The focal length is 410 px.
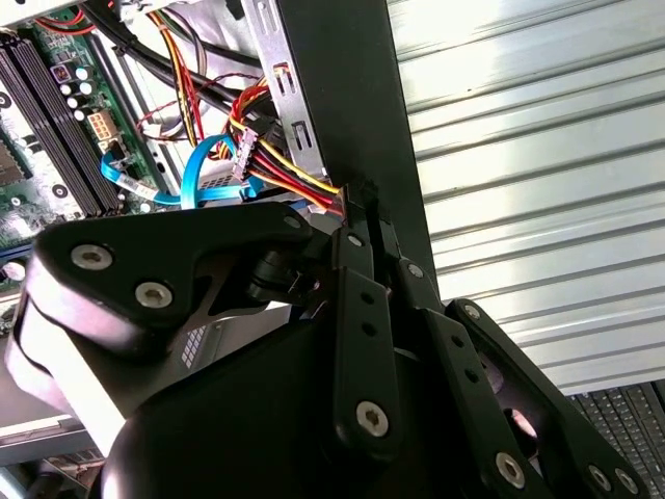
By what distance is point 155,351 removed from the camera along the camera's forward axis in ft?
0.232

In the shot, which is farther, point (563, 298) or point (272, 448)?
point (563, 298)

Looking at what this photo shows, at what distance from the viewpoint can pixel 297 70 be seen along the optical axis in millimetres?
150

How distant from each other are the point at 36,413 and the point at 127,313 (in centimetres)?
26.9

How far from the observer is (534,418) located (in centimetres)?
9.8

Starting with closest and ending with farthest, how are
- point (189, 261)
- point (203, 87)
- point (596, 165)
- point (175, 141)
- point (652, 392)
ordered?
1. point (189, 261)
2. point (203, 87)
3. point (175, 141)
4. point (596, 165)
5. point (652, 392)

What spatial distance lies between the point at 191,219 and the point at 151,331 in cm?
3.3

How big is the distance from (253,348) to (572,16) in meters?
0.338

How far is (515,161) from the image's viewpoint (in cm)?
34.5

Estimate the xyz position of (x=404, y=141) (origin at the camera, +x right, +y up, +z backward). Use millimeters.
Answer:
(29, 41, -161)

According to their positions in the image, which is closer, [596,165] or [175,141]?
[175,141]

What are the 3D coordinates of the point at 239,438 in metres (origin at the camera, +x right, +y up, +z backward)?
(-0.013, -0.028, -0.060)

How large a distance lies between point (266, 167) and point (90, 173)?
23.0 cm

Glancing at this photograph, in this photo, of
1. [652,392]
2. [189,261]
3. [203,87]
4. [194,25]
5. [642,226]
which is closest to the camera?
[189,261]

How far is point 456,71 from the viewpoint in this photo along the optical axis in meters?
0.309

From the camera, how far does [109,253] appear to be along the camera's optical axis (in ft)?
0.243

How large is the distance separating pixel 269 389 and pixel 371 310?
0.030 metres

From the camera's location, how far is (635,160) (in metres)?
0.344

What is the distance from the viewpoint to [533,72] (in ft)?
1.014

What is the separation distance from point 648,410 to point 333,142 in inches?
24.84

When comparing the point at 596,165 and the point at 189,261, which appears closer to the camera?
the point at 189,261

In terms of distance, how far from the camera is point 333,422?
0.204 ft

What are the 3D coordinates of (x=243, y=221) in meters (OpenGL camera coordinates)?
(-0.022, 0.006, -0.103)
